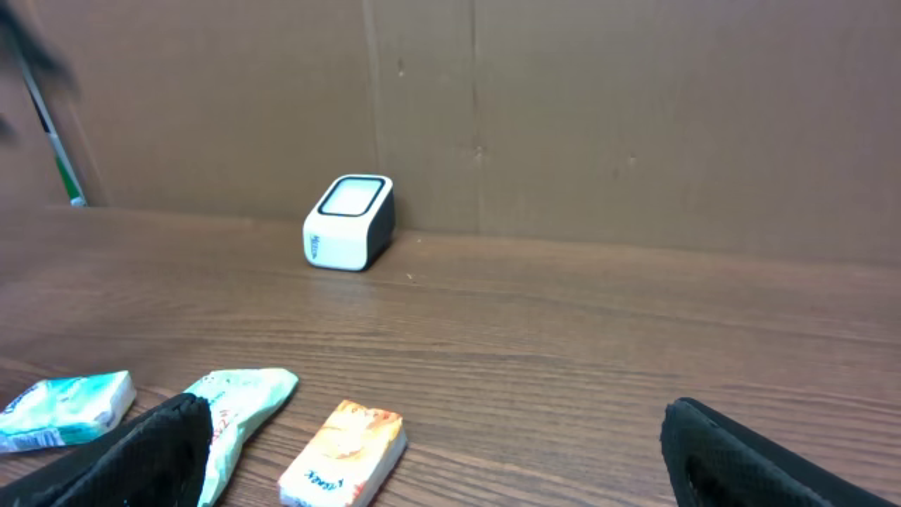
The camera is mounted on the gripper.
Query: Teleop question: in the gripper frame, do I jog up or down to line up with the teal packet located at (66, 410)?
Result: down
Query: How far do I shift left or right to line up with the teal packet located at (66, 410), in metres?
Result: left by 0.278m
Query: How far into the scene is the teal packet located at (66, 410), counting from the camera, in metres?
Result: about 0.329m
